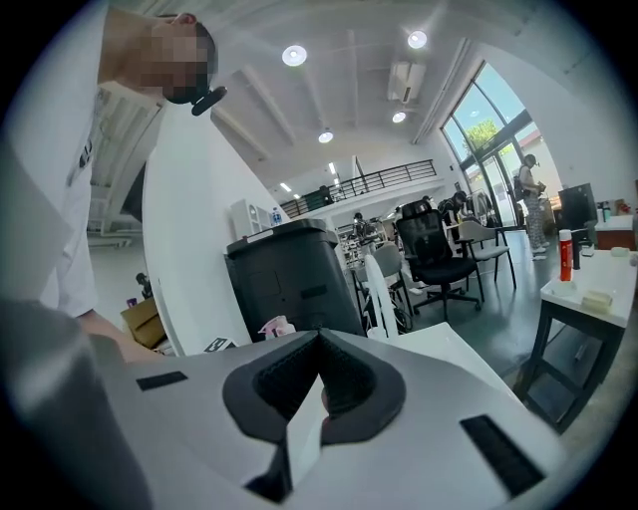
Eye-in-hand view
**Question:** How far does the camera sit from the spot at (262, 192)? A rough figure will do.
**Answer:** roughly 298 centimetres

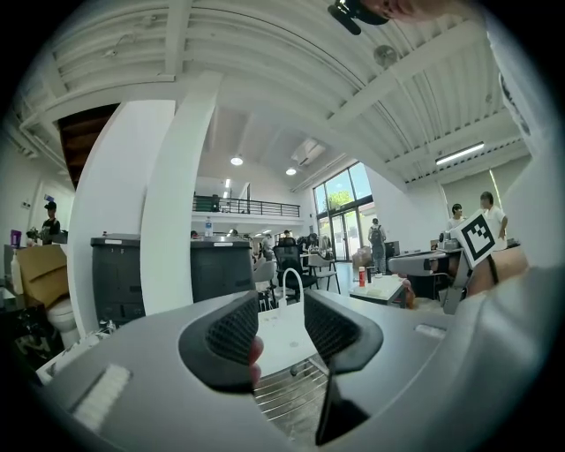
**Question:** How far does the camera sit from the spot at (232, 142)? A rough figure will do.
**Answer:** roughly 524 centimetres

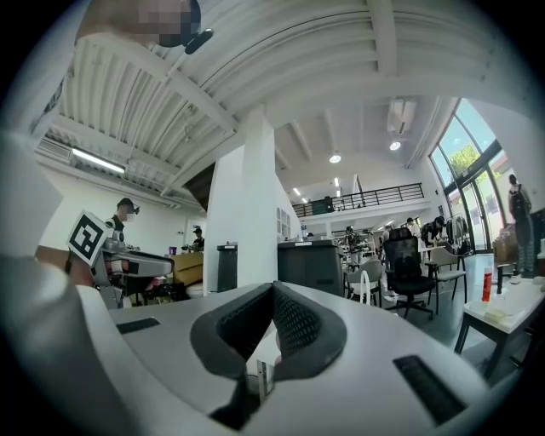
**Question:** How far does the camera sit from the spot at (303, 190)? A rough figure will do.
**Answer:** roughly 671 centimetres

